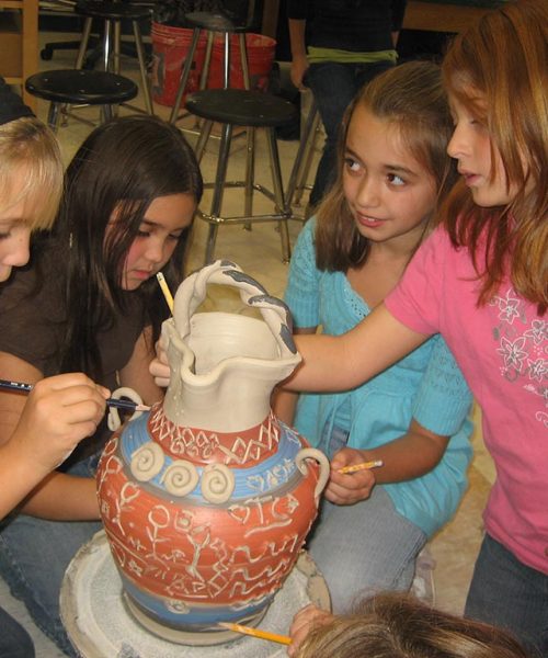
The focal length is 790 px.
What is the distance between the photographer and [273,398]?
1445mm

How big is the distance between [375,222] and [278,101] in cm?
138

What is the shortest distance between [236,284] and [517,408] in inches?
19.4

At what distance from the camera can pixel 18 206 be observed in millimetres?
1024

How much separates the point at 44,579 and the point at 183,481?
1.85 feet

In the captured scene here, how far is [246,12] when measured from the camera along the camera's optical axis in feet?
14.7

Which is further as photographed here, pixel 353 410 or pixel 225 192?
pixel 225 192

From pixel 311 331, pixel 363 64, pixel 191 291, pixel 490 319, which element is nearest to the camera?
pixel 191 291

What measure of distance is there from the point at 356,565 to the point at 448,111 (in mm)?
756

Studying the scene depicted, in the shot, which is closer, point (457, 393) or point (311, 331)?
point (457, 393)

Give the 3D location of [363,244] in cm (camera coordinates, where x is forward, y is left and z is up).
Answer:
(144, -16, 16)

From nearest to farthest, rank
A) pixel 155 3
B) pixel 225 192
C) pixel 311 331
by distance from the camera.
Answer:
pixel 311 331
pixel 225 192
pixel 155 3

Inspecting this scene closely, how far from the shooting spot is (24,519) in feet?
4.25

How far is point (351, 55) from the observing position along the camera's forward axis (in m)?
2.86

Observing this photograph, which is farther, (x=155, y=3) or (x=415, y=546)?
(x=155, y=3)

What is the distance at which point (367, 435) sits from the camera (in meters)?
1.41

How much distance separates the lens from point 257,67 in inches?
160

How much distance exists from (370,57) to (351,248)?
5.58 feet

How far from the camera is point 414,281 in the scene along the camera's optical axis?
120 cm

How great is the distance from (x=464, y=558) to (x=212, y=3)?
11.6 ft

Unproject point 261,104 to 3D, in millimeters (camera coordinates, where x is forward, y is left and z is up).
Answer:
(2531, 41, 722)

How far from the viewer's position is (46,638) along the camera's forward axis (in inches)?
54.9

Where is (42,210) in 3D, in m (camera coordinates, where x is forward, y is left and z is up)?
(1.07, 0.32, 0.16)
